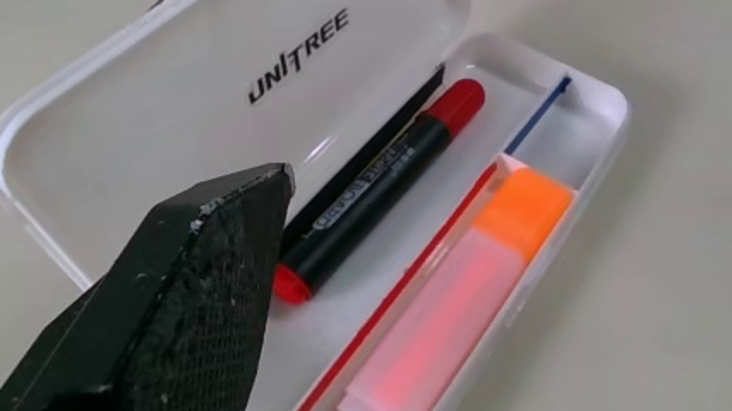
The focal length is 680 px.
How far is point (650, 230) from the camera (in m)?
0.277
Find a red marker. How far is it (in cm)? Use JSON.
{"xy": [383, 180], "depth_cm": 26.2}
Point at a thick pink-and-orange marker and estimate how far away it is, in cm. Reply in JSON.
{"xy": [458, 319], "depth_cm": 23.5}
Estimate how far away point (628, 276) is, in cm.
26.3
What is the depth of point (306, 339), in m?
0.234
